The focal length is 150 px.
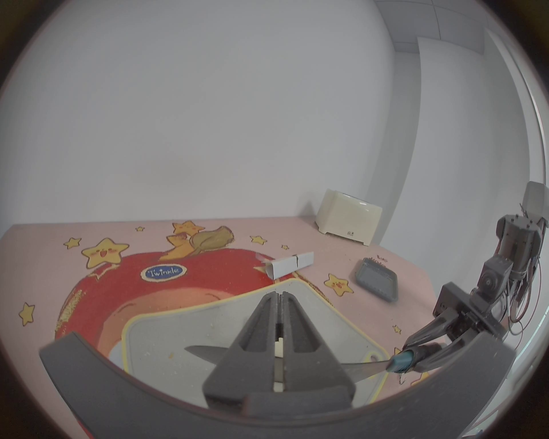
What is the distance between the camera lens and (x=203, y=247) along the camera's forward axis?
0.26m

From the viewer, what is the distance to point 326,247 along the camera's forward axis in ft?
1.35

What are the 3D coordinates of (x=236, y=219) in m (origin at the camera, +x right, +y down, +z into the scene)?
(-0.108, 0.002, 0.432)

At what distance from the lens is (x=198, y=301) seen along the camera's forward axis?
0.15m

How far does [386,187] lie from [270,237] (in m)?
1.22

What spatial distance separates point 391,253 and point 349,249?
10.38 inches

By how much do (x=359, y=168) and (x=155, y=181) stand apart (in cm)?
104.7

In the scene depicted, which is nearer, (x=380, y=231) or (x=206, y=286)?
(x=206, y=286)

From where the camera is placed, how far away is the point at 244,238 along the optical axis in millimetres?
338

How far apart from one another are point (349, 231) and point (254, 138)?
1.463ft

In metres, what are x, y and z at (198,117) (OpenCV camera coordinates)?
(-0.165, -0.221, 0.263)

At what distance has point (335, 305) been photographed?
20.6cm

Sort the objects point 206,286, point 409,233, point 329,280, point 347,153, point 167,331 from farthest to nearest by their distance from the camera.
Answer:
point 409,233, point 347,153, point 329,280, point 206,286, point 167,331

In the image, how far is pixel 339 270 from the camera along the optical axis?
1.016ft

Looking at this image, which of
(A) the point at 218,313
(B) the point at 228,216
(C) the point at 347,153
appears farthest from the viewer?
(C) the point at 347,153

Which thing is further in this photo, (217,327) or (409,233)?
(409,233)

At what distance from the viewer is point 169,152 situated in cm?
25.7

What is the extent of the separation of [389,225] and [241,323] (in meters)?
1.33

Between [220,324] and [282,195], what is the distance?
449mm

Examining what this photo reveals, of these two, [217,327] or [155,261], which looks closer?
[217,327]

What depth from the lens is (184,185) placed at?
1.002 feet

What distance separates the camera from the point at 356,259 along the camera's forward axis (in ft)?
1.27

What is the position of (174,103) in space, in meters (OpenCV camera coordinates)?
(-0.202, -0.236, 0.219)
